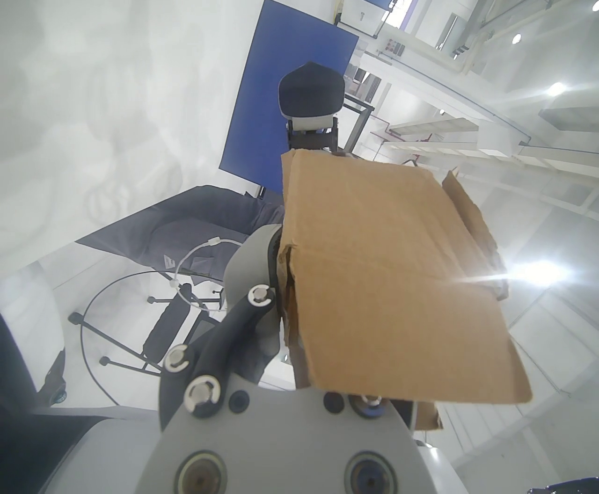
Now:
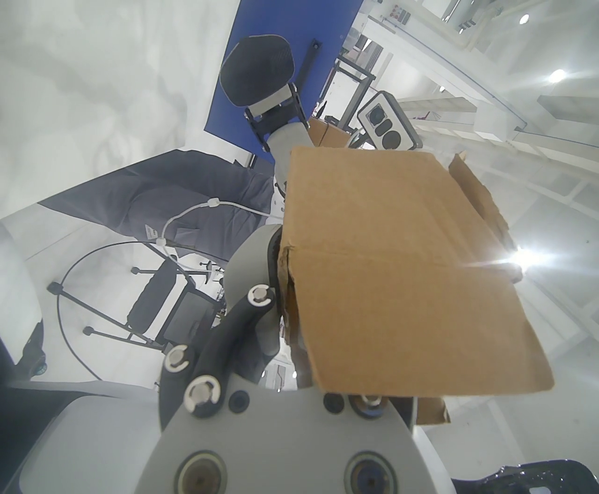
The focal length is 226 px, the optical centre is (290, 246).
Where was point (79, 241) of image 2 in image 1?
[100, 272]
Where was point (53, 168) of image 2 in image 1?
[94, 209]
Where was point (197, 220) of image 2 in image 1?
[211, 249]
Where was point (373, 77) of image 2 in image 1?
[372, 108]
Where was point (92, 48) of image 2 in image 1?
[128, 110]
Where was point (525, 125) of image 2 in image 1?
[529, 139]
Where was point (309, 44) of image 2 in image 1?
hidden
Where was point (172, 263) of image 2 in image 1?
[187, 291]
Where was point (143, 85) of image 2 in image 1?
[168, 136]
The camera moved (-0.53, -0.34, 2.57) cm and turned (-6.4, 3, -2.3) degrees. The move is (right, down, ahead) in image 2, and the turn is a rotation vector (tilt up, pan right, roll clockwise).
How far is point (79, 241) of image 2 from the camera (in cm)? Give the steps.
In image 1: (100, 272)
Lens distortion: too large to triangulate
Estimated depth ≈ 113.3 cm
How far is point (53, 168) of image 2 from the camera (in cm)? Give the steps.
In image 1: (94, 209)
Lens distortion: too large to triangulate
Estimated depth ≈ 18.1 cm
